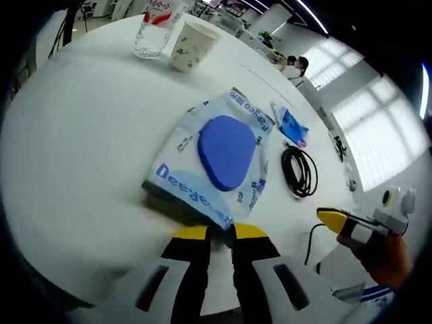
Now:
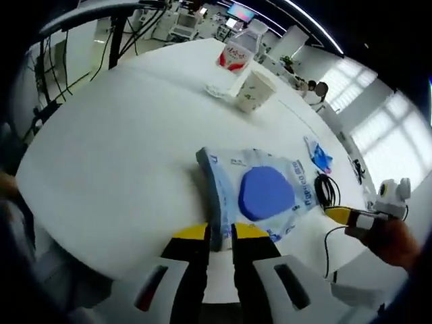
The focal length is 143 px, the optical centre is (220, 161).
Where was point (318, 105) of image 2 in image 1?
[297, 80]
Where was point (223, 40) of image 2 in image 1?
[199, 16]
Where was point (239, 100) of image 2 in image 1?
[173, 58]
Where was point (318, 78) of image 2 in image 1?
[298, 54]
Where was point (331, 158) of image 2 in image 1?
[306, 130]
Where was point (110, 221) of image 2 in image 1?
out of view
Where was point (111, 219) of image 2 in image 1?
out of view
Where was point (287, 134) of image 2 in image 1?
hidden
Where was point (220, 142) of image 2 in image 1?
[128, 107]
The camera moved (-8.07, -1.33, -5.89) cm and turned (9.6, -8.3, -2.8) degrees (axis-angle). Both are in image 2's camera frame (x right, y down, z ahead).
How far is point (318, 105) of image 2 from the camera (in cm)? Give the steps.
Same point in image 1: (297, 80)
Lens distortion: too large to triangulate
Depth by eye: about 182.2 cm
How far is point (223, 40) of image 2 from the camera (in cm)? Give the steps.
Same point in image 1: (199, 16)
Lens distortion: too large to triangulate
Depth by eye: about 251.1 cm
